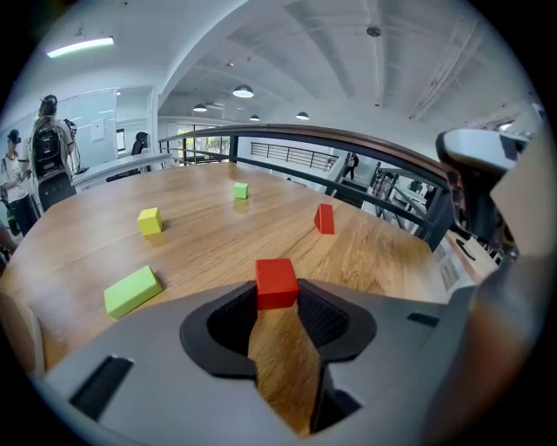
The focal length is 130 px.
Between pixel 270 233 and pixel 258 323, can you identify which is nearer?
pixel 258 323

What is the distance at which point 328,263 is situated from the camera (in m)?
0.17

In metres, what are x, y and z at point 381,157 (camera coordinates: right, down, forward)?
(0.392, -0.226, 0.382)

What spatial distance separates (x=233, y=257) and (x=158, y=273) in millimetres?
93

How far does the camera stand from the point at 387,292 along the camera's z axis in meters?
0.13

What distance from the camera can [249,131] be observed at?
719 mm

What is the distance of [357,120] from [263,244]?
227.32 inches

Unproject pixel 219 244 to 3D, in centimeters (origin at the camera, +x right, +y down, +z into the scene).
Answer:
(-7.9, 3.7, 17.4)

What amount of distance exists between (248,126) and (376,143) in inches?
27.55

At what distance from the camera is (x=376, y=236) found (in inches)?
9.73

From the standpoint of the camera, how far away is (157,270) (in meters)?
0.12

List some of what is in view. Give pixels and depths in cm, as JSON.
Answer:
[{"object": "red cube", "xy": [276, 283], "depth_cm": 9.4}]

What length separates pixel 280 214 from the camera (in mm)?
271

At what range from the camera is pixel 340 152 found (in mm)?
4602

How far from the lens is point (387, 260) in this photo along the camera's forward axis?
0.18 metres

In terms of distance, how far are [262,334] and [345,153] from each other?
590.1 centimetres

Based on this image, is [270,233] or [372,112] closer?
[270,233]

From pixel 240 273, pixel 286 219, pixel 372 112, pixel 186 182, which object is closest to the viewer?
pixel 240 273
